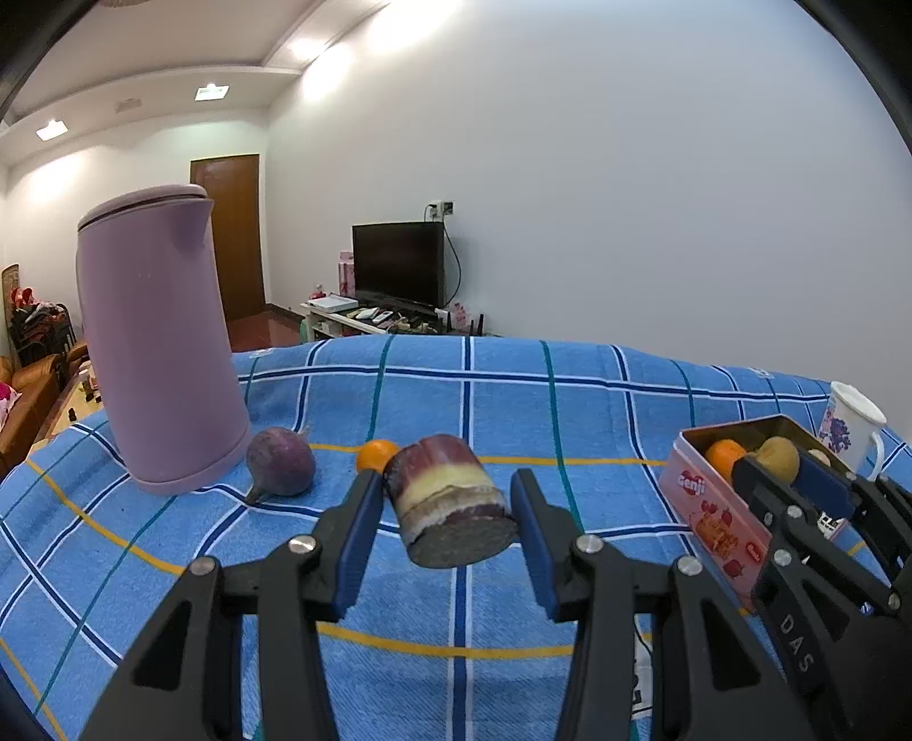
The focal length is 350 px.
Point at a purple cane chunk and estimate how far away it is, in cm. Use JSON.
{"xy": [447, 501], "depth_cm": 9.8}
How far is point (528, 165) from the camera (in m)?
1.269
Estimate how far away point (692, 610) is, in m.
0.048
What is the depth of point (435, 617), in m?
0.150
